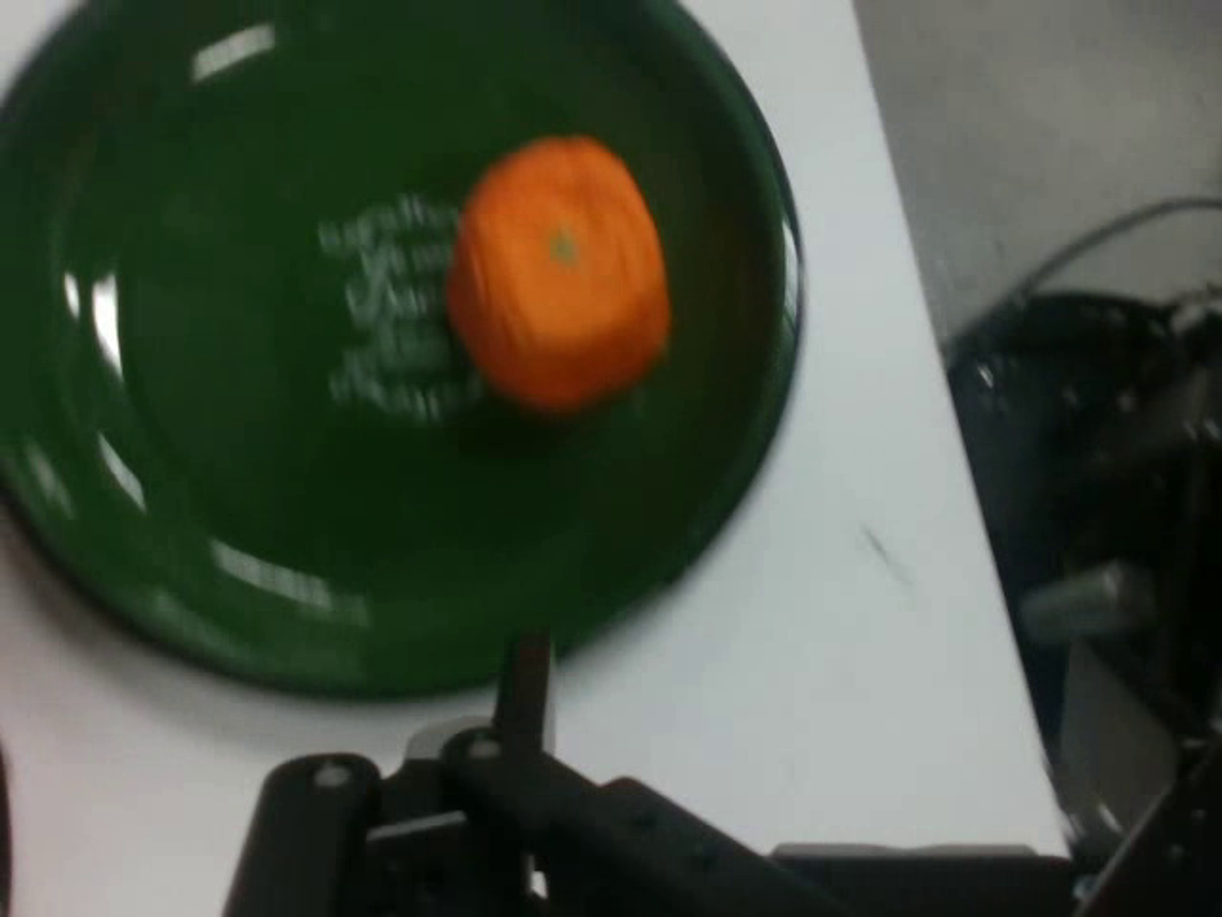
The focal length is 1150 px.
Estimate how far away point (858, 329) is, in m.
0.370
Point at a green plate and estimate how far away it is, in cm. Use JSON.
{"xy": [172, 480], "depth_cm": 30.9}
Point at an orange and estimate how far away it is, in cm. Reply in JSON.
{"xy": [558, 272], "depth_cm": 30.4}
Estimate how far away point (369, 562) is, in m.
0.317
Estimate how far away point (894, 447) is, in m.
0.364
